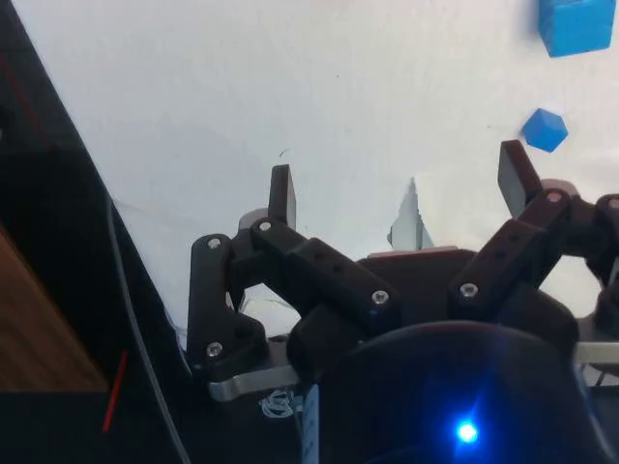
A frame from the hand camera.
How far is point (255,141) from me, looking through this camera? I need it in centimeters.

65.9

Give me the range from the camera to point (95,333). I need it in centimeters.

126.7

Distance of point (229,107) from the lens? I need it in centimeters.

62.6

I'd like to know which is nearer the camera: point (203,446) or point (114,158).

point (114,158)

Tell me if point (342,118) is farther away than point (15,211).

no

From point (203,446), how far is point (95,333)? I need it in centimeters.

36.3

